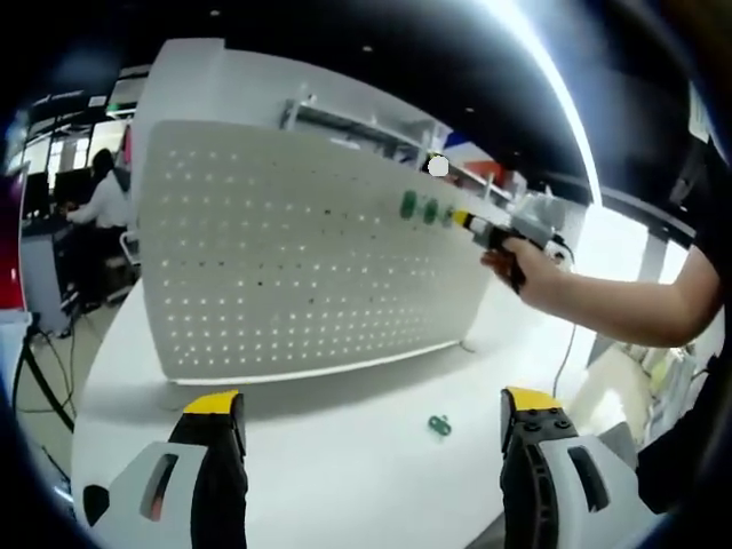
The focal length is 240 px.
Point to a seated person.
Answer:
(105, 207)

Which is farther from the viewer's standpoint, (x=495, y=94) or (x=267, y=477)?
(x=495, y=94)

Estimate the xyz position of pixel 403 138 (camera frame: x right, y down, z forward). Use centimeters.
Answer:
(37.1, -157.0, 237.6)

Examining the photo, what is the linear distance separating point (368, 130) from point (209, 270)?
2624 millimetres

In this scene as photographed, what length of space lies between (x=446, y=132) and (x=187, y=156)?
3550 mm

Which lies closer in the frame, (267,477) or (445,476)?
(267,477)

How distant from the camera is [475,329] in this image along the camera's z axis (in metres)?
0.74

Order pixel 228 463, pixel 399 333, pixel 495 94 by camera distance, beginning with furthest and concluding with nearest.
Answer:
1. pixel 495 94
2. pixel 399 333
3. pixel 228 463

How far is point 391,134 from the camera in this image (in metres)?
2.30

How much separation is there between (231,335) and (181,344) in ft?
0.27

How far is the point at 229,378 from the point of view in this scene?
1.059ft

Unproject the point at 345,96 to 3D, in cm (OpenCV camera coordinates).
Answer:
(-28.8, -220.6, 231.9)

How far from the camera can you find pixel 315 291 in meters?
0.34

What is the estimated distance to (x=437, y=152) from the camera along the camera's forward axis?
267.8 centimetres

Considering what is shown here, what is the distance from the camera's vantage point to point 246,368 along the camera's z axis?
1.090 ft

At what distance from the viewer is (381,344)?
0.47 meters

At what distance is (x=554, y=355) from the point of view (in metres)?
0.66

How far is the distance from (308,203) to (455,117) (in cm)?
375.4
